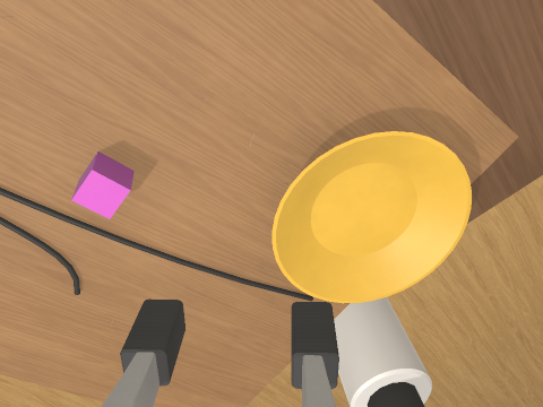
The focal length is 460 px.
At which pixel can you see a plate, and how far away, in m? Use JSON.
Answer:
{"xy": [371, 217], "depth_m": 0.370}

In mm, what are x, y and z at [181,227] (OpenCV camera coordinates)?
(-68, 18, 350)

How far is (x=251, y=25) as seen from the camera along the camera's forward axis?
28.0 cm

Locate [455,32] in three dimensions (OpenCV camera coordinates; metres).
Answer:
(0.121, -0.113, 0.304)

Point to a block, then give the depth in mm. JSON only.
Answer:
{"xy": [103, 185], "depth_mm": 291}

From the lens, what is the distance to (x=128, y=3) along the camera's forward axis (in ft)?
0.863

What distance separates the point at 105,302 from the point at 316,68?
0.809 feet

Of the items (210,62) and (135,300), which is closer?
(210,62)

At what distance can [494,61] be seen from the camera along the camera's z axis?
32.0cm

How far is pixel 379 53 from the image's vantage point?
0.994 feet

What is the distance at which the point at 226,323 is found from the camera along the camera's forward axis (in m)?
0.412

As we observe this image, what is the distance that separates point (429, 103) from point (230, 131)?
14.3 centimetres

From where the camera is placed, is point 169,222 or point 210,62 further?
point 169,222

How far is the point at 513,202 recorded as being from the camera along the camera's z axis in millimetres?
1536

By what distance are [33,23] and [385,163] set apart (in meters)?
0.245

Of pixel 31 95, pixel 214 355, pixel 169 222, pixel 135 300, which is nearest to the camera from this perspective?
pixel 31 95

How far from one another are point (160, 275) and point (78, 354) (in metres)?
0.112

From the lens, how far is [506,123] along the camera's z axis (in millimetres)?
349

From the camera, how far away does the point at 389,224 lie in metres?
0.377
